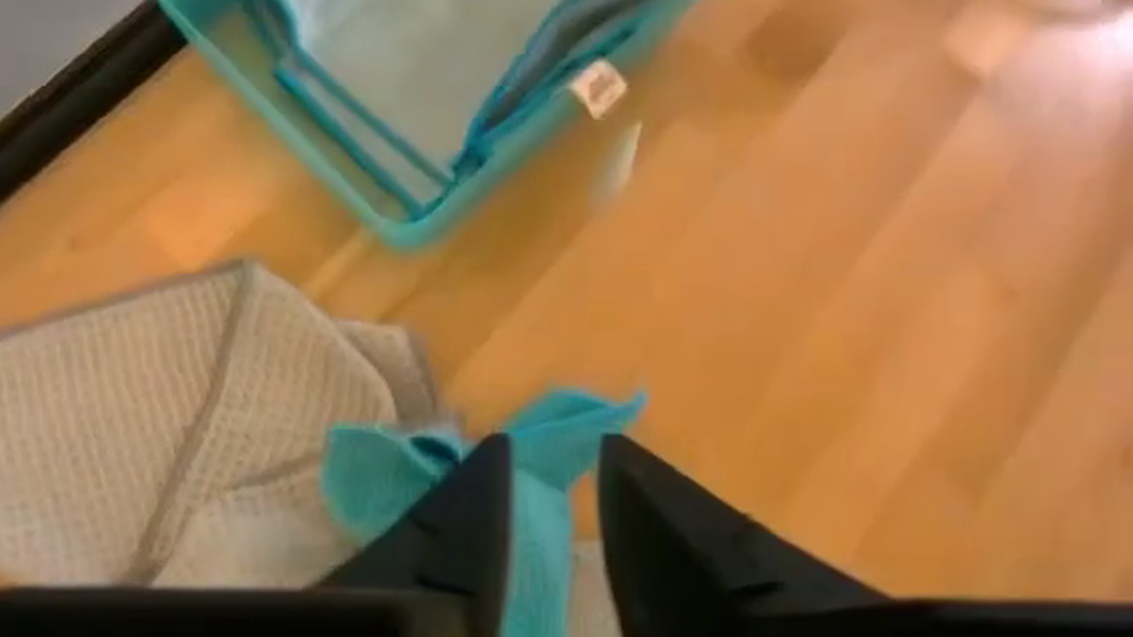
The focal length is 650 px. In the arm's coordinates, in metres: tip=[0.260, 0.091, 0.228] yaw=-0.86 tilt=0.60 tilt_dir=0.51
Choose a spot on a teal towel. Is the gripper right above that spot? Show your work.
Teal towel: at (384, 466)
Spot straight below the gripper: (459, 496)
Offset right in the picture ≈ -0.036 m
Offset up in the picture ≈ 0.011 m
Picture right, in the arm's axes = (cos(yaw), sin(yaw)) = (cos(-0.86), sin(-0.86)) = (0.652, -0.758)
Picture up, in the arm's axes = (-sin(yaw), cos(yaw)) = (0.758, 0.652)
Move = offset right · picture right + offset up · picture up = -0.036 · (0.652, -0.758) + 0.011 · (0.758, 0.652) = (-0.015, 0.034) m
New position = tip + move = (0.260, 0.091) + (-0.015, 0.034) = (0.245, 0.125) m
Length of the move = √((-0.015)² + 0.034²) = 0.037 m
Lined up (within 0.02 m)? 0.037 ≥ 0.02, so no
